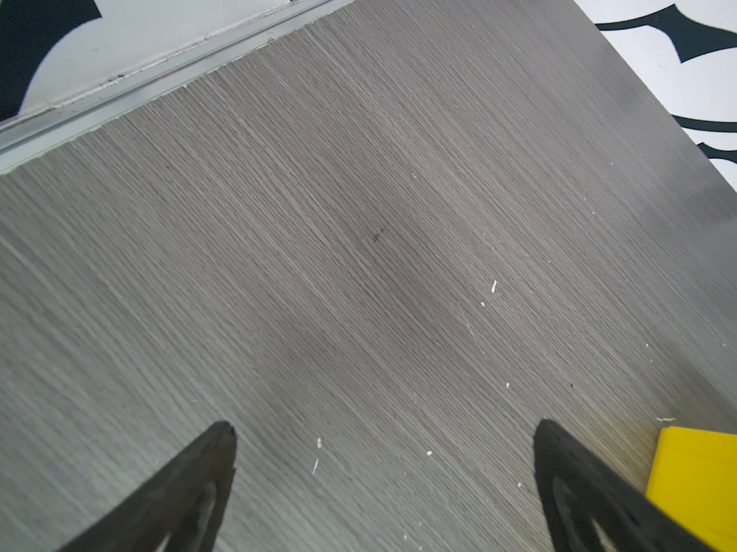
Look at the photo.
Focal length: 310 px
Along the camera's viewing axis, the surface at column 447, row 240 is 23.4 cm out.
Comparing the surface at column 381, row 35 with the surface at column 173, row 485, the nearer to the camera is the surface at column 173, row 485.
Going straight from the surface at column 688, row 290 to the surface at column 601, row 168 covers 14.5 cm.
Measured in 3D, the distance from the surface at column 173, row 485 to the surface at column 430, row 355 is 15.9 cm.
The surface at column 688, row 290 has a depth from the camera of 31.0 cm.
